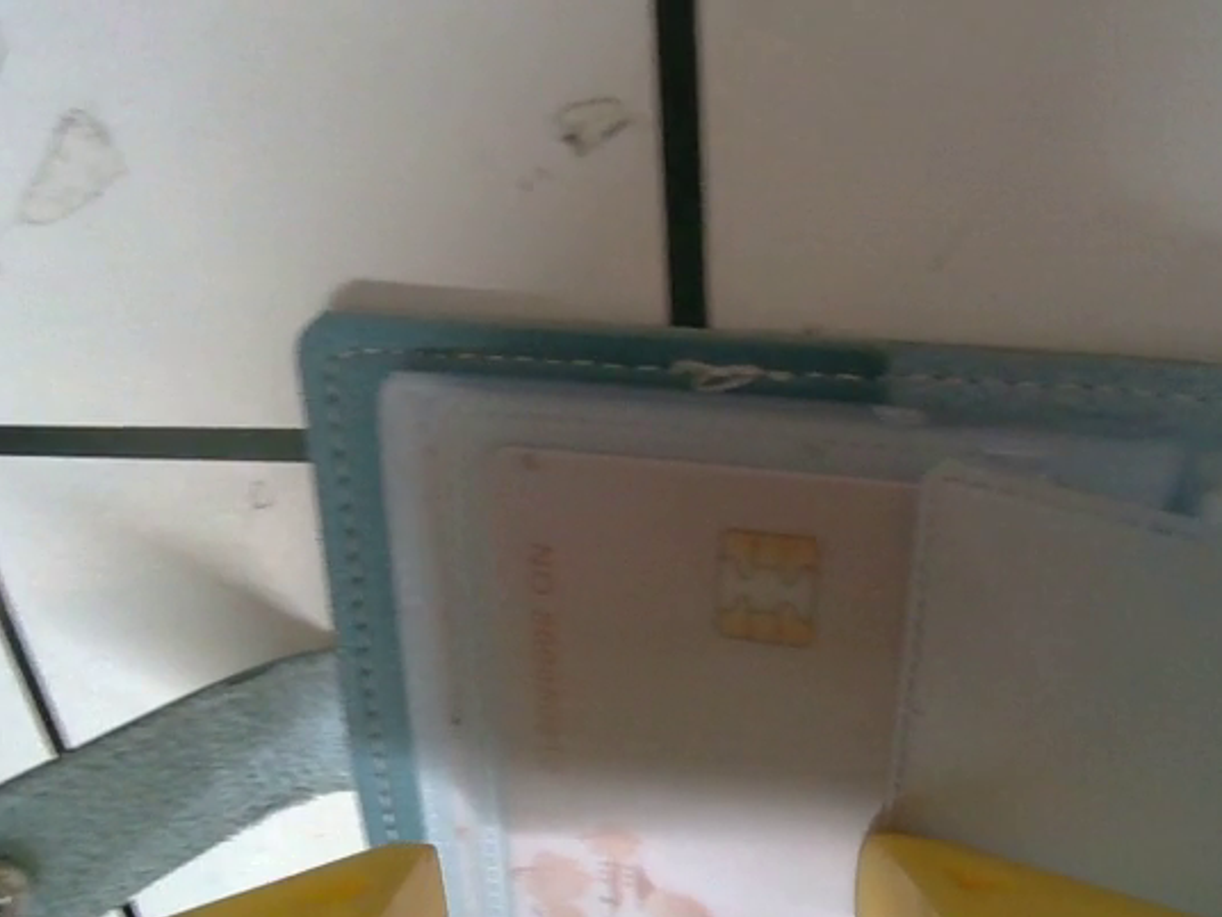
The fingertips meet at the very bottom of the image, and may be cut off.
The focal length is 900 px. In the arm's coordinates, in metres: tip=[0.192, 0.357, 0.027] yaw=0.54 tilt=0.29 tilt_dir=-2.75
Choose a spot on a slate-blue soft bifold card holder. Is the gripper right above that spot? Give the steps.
Slate-blue soft bifold card holder: at (696, 605)
Where the gripper would land: (672, 836)
Offset right in the picture ≈ 0.003 m
Offset up in the picture ≈ 0.030 m
Picture right, in the arm's axes = (cos(yaw), sin(yaw)) = (cos(0.54), sin(0.54)) = (0.858, 0.514)
Picture up, in the arm's axes = (-sin(yaw), cos(yaw)) = (-0.514, 0.858)
Move = offset right × picture right + offset up × picture up = 0.003 × (0.858, 0.514) + 0.030 × (-0.514, 0.858) = (-0.013, 0.027) m
Target = tip + move = (0.192, 0.357) + (-0.013, 0.027) = (0.179, 0.384) m
Length of the move = √((-0.013)² + 0.027²) = 0.030 m
Lined up (within 0.02 m)? 0.030 ≥ 0.02, so no
